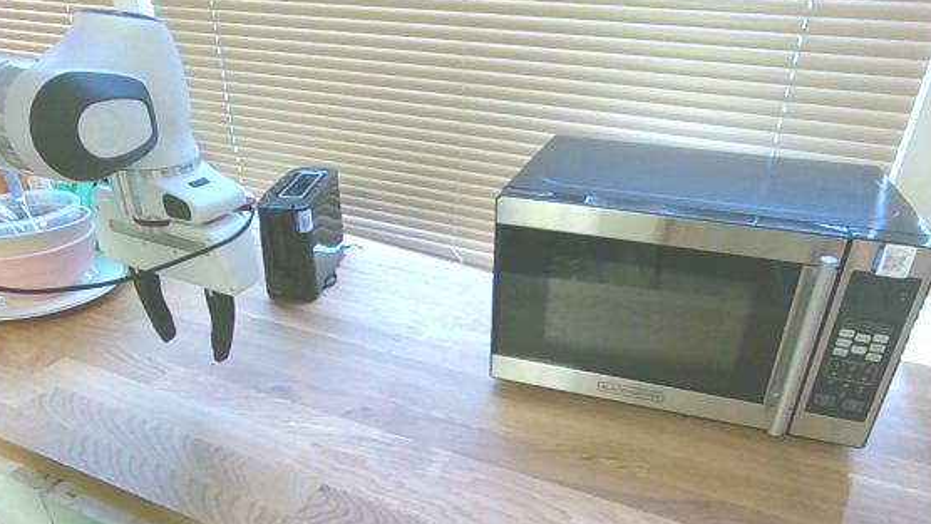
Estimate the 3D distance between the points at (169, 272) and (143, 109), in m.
0.18
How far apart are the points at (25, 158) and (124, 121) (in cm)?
8.0
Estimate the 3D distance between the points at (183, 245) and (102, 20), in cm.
20.6
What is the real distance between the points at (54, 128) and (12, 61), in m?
0.08
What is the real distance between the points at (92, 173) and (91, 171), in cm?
0.3
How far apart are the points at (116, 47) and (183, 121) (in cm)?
8.3
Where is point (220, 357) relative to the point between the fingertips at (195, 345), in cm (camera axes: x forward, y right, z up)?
-2.8, 3.9, -1.3
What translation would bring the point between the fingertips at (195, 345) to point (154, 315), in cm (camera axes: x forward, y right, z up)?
-0.9, -4.2, 3.4
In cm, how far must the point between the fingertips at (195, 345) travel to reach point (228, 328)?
6.5
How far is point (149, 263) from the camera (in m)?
0.70
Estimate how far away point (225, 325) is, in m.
0.72
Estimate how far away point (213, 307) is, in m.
0.70
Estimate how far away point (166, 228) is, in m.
0.66
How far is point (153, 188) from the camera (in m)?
0.62
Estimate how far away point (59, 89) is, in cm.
50.4
